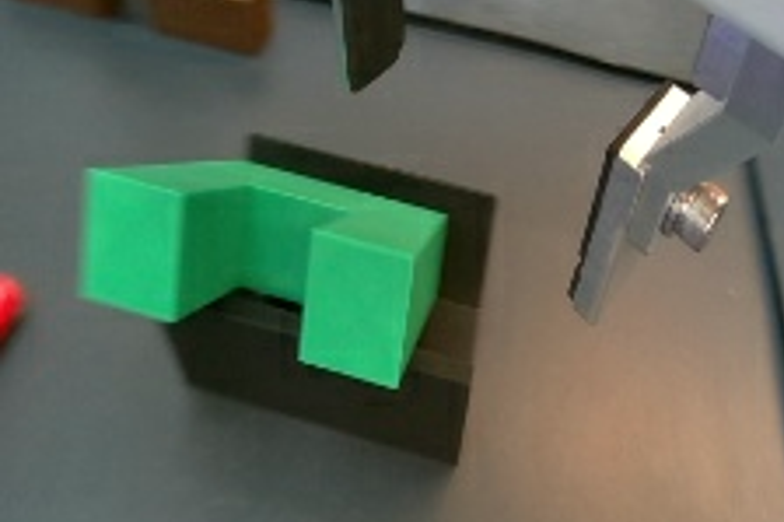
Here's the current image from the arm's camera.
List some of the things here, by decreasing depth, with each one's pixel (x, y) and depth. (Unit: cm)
black block holder: [243, 345], 20.5 cm
green U-shaped block: [166, 243], 16.2 cm

